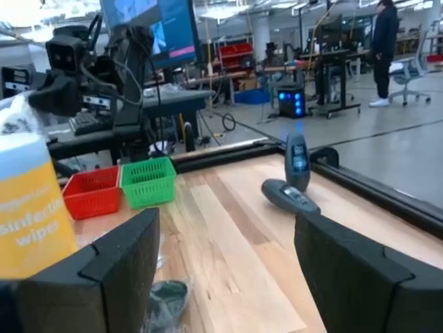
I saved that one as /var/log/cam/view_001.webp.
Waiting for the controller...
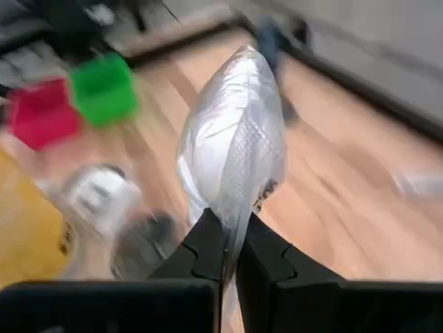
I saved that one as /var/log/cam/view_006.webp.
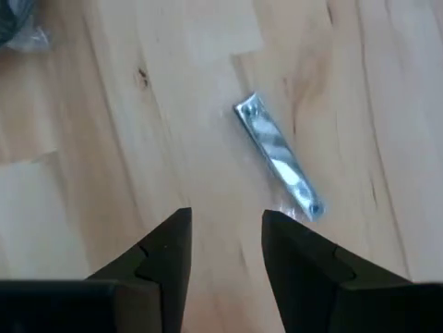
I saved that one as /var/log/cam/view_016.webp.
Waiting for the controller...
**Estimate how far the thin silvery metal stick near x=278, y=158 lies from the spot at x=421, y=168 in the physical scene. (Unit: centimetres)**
9.2

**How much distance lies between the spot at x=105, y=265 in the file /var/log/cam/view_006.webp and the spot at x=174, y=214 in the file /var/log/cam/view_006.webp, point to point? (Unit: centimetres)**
10.0

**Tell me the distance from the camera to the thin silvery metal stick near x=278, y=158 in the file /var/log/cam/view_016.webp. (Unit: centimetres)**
17.8

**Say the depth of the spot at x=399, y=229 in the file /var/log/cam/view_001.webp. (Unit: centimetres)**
43.8

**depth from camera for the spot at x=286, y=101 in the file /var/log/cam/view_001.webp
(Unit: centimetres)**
503.3

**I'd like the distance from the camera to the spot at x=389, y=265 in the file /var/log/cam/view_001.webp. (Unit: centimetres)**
6.7

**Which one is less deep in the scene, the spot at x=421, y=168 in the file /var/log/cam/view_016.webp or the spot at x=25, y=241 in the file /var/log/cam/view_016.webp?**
spot at x=25, y=241 in the file /var/log/cam/view_016.webp

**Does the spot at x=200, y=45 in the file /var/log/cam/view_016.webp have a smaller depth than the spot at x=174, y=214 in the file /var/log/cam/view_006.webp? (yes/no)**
Yes.

